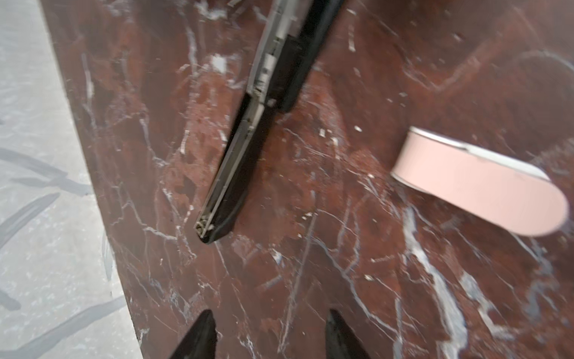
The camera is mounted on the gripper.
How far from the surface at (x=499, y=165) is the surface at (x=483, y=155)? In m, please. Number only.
0.032
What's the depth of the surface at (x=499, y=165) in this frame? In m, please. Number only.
0.112
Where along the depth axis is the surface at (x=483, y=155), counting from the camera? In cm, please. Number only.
14.0
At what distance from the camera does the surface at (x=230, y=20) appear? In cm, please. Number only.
21.8
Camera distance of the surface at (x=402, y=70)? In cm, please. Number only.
15.6
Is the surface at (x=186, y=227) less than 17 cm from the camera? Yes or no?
no
